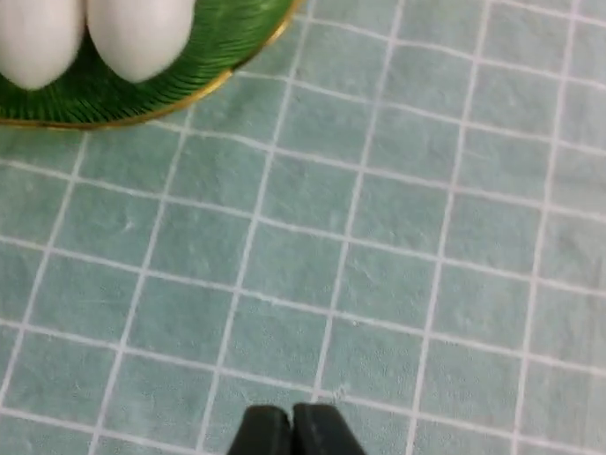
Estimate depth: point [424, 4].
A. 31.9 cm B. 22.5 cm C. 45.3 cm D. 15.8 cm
C
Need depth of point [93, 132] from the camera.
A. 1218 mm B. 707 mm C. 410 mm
C
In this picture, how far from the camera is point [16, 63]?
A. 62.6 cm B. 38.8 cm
B
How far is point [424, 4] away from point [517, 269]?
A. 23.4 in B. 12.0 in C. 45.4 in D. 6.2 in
D
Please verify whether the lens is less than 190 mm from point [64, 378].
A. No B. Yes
A
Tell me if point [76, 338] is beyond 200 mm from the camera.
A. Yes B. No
A
